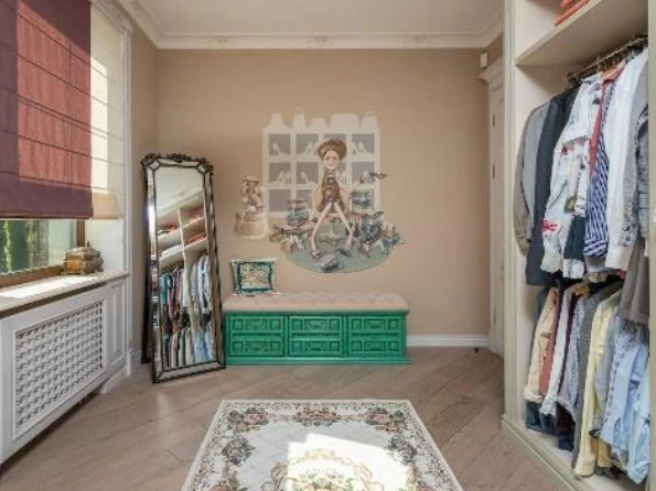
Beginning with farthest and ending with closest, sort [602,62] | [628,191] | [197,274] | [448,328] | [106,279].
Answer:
[448,328]
[197,274]
[106,279]
[602,62]
[628,191]

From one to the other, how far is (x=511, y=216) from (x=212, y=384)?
2073 mm

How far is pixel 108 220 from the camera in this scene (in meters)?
2.92

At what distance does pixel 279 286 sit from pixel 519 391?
203cm

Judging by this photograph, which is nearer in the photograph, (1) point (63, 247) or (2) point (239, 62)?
(1) point (63, 247)

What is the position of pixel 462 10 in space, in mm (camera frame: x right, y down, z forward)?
(978, -1737, 3286)

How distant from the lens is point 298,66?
3648mm

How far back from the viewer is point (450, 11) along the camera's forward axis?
130 inches

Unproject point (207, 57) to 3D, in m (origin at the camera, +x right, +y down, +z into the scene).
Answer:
(-1.01, -1.56, 3.59)

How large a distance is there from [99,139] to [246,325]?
63.9 inches

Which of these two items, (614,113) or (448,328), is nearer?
(614,113)

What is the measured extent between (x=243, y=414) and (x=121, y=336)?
1080mm

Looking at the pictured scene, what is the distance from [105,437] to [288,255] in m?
1.91

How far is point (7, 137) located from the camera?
1.76 meters

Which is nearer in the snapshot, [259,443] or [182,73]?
[259,443]

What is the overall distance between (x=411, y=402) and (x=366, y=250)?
138cm

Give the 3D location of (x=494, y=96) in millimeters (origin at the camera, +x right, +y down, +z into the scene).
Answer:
(1322, -1207, 3644)

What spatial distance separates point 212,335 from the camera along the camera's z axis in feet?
10.8

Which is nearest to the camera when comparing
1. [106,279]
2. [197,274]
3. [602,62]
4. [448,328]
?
[602,62]

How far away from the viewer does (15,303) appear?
1775mm

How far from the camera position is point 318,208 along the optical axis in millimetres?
3742

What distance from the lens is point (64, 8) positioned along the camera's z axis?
218cm

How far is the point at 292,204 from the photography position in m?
3.72
